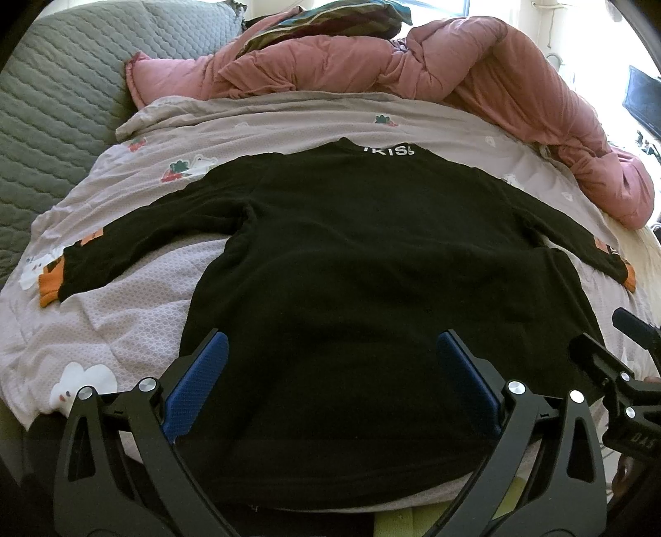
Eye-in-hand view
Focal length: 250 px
(1) The surface at 145,113 — depth? I need it in mm. Use a full sentence.
Solution: The distance between the lens and the surface at 145,113 is 436 mm.
(2) Need the farther of the surface at 367,313 and the surface at 306,440 from the camera. Use a full sentence.
Solution: Ranking the surface at 367,313 and the surface at 306,440 by depth, the farther comes out as the surface at 367,313.
(3) Which is further off, the surface at 415,450 or the surface at 158,187? Use a full sentence.
Solution: Of the surface at 415,450 and the surface at 158,187, the one farther from the camera is the surface at 158,187.
(4) Depth-wise, how much farther is the surface at 366,124 than the surface at 476,286? I need it in mm. Use a full sentence.
Solution: The camera's distance to the surface at 366,124 is greater than its distance to the surface at 476,286 by 258 mm.
(5) Could you tell me how far apart the surface at 306,440 and the surface at 158,187 really are? I need it in mm. Use a full sentence.
Solution: The estimated distance from the surface at 158,187 to the surface at 306,440 is 379 mm.
